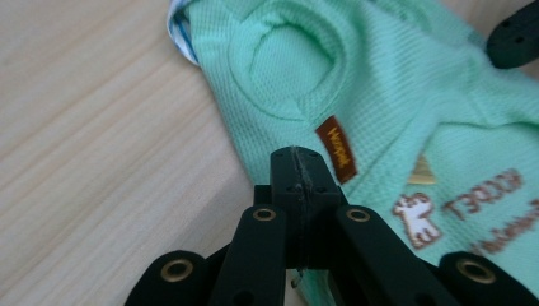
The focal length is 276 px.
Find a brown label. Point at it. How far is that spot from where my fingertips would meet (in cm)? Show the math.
Where the fingertips would meet: pixel (294, 168), depth: about 11.2 cm
Brown label: pixel (337, 149), depth: about 11.5 cm
Ahead = object depth - fingertip depth = 11.5 - 11.2 = 0.3 cm
Right of the fingertips: about 1.8 cm
Down from the fingertips: about -0.8 cm
Total distance = sqrt(ahead^2 + right^2 + down^2) = sqrt(0.3^2 + 1.8^2 + (-0.8)^2) = 2.0 cm
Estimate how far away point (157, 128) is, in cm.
14.0
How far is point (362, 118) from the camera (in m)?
0.13
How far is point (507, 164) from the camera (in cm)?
13.8
